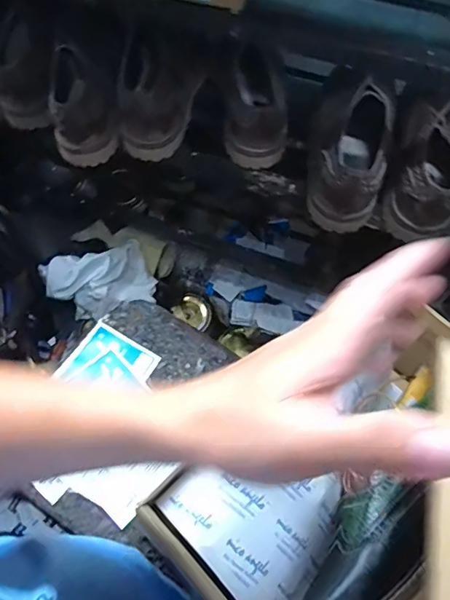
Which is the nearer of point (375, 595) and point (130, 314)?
point (375, 595)

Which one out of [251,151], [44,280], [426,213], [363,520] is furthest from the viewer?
[44,280]

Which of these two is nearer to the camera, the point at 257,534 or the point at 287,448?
the point at 287,448

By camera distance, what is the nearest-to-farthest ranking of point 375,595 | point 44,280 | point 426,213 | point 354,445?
point 354,445 < point 375,595 < point 426,213 < point 44,280

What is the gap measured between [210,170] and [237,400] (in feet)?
2.702

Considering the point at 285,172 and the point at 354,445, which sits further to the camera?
the point at 285,172

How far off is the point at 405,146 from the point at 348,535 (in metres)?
0.447

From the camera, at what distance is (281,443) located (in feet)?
0.601

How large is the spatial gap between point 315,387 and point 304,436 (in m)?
0.024

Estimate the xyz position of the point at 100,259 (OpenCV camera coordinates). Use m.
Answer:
(-0.240, -0.078, 0.899)

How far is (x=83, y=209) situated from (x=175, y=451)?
86.7 centimetres

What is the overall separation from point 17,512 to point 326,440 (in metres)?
0.418

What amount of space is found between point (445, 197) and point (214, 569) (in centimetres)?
45.2

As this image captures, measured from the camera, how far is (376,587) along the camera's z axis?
13.44 inches

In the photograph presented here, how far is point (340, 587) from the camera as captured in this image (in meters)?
0.349

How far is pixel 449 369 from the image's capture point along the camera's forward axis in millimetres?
263

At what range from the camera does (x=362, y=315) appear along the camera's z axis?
0.219 m

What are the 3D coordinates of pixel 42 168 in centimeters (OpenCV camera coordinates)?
(-39.4, -28.4, 100.3)

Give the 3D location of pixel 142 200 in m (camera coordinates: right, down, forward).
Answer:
(-0.174, -0.209, 0.980)

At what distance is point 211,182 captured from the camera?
982 mm

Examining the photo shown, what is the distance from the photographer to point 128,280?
939mm

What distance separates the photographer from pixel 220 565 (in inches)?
13.82

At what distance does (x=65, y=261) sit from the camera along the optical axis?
35.44 inches
